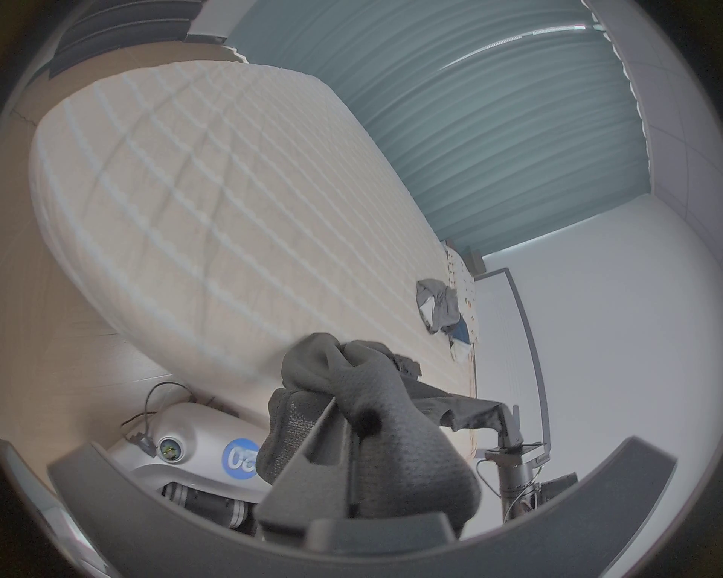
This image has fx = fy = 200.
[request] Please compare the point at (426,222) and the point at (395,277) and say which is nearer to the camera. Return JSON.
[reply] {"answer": "point at (395,277)"}
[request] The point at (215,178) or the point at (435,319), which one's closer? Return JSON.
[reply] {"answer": "point at (215,178)"}
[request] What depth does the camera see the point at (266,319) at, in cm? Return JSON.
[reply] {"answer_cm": 29.3}
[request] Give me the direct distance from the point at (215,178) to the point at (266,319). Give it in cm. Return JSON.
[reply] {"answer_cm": 27.2}
